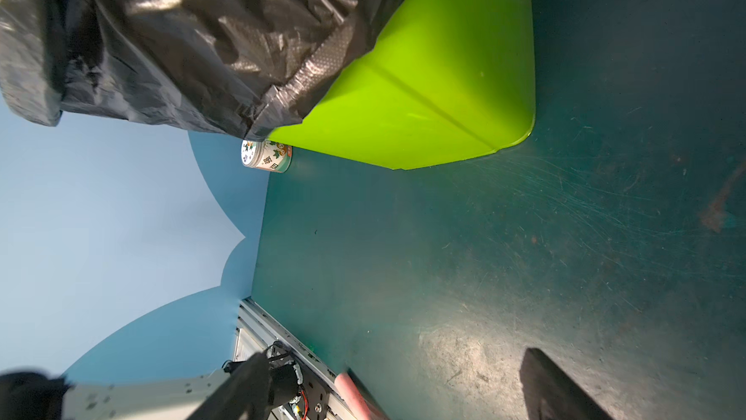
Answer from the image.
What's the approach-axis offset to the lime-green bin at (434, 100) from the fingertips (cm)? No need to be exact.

Approximately 17 cm.

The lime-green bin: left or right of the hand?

Right.

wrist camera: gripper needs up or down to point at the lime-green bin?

Up.

